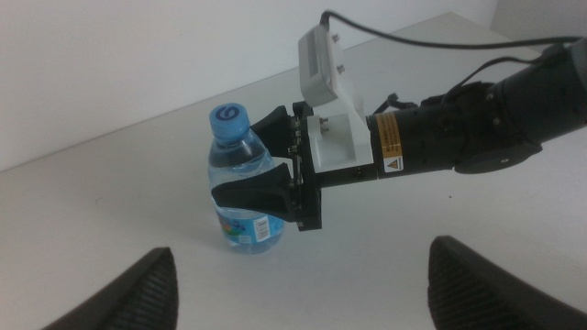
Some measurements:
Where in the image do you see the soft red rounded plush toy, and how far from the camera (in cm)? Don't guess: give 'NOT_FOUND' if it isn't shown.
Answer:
NOT_FOUND
